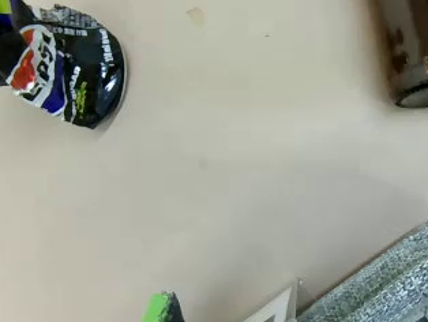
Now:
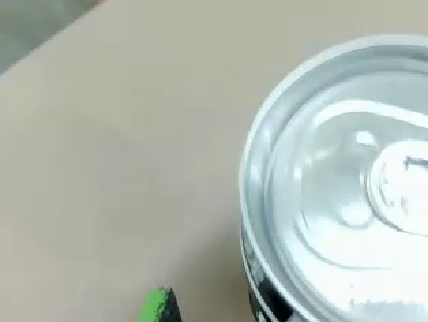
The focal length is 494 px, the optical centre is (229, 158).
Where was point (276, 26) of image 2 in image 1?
out of view
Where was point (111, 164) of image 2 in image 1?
hidden
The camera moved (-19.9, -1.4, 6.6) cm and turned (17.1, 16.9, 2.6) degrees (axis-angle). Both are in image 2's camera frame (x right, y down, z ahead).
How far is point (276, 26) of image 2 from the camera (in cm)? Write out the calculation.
Match in image 1: out of view, so can't triangulate
Depth ~ 23.7 cm
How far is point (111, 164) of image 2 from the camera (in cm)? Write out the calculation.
Match in image 1: hidden, so can't triangulate
Depth ~ 21.1 cm
